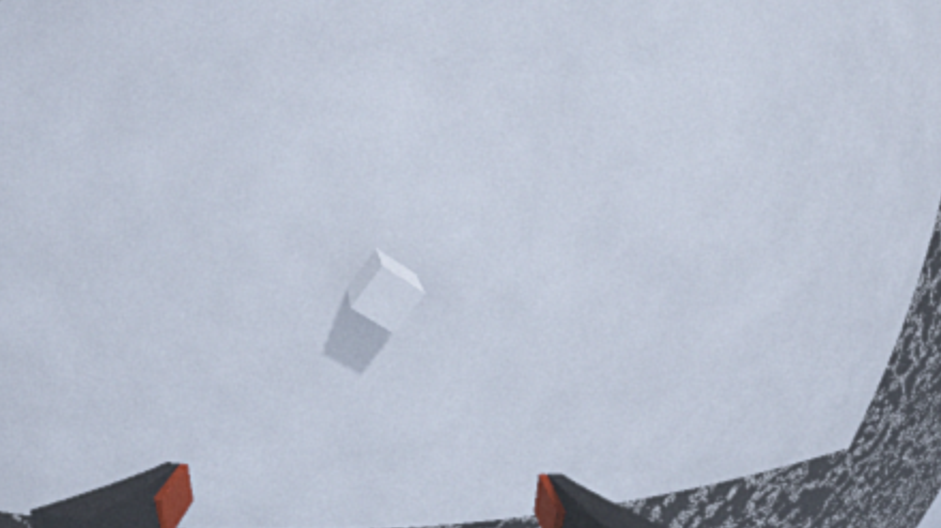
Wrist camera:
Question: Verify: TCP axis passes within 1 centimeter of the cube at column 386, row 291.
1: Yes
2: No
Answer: 2

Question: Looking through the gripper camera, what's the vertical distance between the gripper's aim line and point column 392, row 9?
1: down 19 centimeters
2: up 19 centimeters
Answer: 2

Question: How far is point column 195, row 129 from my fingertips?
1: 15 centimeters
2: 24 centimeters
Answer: 2

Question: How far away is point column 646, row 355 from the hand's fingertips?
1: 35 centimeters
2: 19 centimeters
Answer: 1

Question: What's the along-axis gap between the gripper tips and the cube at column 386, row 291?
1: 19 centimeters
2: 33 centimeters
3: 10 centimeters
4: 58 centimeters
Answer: 1

